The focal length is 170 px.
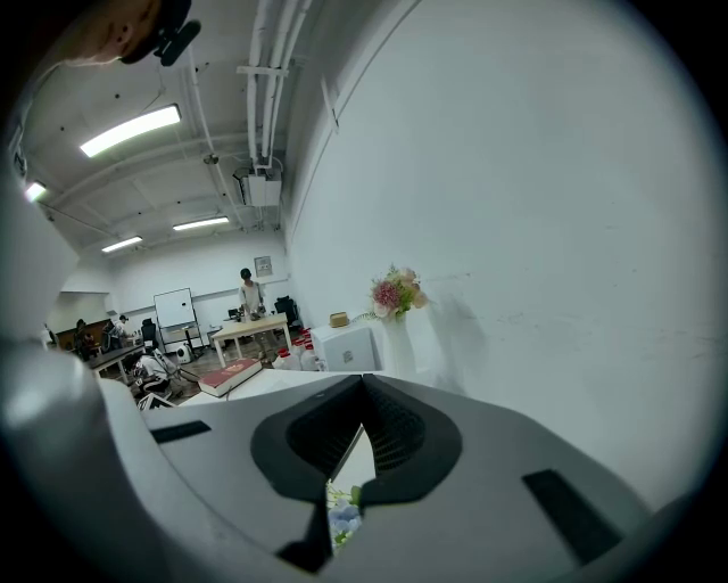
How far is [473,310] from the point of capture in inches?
16.70

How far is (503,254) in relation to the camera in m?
0.329

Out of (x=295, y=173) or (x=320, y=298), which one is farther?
(x=295, y=173)

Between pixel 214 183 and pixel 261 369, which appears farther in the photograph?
pixel 214 183

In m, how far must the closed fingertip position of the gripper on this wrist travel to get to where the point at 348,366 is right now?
0.891

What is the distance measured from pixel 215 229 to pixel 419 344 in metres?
5.826

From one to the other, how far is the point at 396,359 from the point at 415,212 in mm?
478

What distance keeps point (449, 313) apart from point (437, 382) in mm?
292

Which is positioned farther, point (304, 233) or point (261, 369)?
point (304, 233)

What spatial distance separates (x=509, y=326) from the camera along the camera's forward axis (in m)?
0.339

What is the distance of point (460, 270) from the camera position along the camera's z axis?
1.458 feet

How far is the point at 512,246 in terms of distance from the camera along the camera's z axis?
30.7cm

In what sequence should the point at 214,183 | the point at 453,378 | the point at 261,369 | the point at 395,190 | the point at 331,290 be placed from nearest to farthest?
the point at 453,378
the point at 395,190
the point at 261,369
the point at 331,290
the point at 214,183

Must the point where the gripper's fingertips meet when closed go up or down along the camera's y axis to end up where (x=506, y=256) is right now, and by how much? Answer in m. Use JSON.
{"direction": "up", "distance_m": 0.130}

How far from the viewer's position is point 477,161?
319 mm

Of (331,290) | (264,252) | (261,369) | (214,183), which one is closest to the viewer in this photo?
(261,369)

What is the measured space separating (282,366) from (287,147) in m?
3.102

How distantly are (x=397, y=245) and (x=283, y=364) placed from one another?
1.657 metres

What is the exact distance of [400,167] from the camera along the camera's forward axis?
549mm

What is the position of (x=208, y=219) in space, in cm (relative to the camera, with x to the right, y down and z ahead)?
(-337.1, -156.8, 288.4)

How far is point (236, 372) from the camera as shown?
632mm

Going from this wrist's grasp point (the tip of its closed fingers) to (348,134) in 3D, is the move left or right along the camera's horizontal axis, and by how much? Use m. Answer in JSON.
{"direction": "left", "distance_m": 0.067}

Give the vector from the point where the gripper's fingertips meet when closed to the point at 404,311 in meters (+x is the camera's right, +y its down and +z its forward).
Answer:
(0.120, 0.003, 0.334)

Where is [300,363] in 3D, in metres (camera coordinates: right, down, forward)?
(-0.682, 0.833, 1.792)

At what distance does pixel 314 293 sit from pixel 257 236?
3940 millimetres

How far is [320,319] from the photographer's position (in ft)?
7.412

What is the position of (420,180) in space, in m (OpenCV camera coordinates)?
(0.194, -0.361, 0.492)
